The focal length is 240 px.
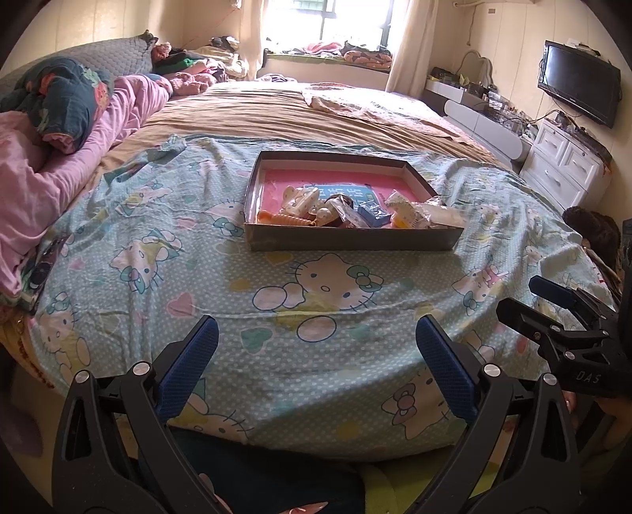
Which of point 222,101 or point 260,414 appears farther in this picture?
point 222,101

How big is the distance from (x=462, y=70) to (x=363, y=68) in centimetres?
125.4

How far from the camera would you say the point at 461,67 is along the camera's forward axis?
189.9 cm

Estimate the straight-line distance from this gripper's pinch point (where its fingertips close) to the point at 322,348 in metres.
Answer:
0.10

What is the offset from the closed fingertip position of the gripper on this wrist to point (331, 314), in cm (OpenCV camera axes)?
(1.6, 2.5, 10.1)

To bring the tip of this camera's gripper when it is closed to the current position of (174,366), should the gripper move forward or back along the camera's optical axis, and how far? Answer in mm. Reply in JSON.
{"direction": "back", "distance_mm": 61}

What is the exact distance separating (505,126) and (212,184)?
7.469 ft

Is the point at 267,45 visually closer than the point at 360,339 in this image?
No

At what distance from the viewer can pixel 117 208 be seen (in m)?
0.31

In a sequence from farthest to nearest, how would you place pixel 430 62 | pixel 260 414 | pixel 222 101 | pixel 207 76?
pixel 430 62 > pixel 207 76 > pixel 222 101 > pixel 260 414

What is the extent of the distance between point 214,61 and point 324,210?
2.14m

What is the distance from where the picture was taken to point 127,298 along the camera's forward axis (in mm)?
209

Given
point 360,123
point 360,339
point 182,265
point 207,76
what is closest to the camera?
point 360,339

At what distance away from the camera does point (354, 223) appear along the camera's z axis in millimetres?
295

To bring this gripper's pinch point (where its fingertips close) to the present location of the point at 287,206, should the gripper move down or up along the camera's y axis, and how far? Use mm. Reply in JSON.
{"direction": "up", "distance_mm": 95}

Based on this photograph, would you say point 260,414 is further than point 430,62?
No

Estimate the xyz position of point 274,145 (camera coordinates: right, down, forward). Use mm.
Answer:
(-97, -252, 532)

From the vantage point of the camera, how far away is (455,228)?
0.995ft

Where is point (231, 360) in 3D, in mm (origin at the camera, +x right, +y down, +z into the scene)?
(-75, 97, 193)

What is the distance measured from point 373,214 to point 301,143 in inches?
13.34

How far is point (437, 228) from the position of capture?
30.4 cm

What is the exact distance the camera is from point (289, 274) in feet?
0.87

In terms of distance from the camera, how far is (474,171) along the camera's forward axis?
585 millimetres

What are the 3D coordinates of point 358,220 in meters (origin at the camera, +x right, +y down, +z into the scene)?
(0.054, -0.040, 0.303)

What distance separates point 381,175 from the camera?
1.543 ft

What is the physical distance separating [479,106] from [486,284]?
234.0 centimetres

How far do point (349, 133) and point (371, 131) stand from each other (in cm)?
9.9
